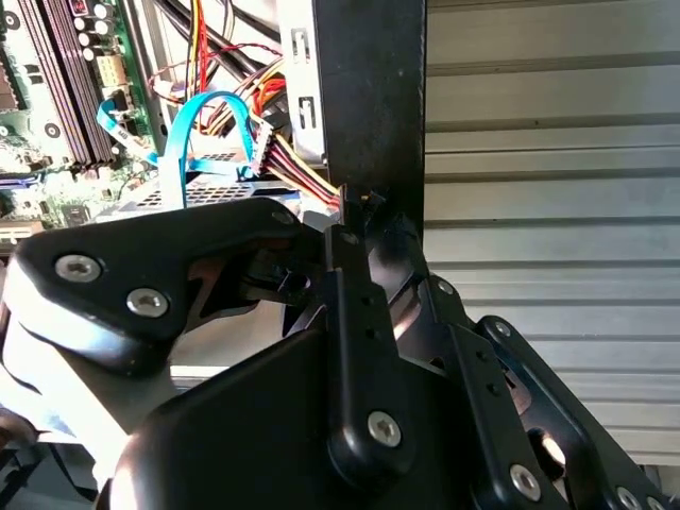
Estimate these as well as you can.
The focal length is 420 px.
1. What's the depth of the point at <491, 160> in this frame (centimetres)? No need to be exact. Answer in JSON.
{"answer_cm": 32}
2. Checking: how far is the point at <553, 102> from my camera right now (centimetres)? No need to be exact. Answer in JSON.
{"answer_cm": 30}
3. Camera-to-point at <303, 43> range (centimetres)? No need to be exact. Answer in JSON.
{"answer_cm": 14}
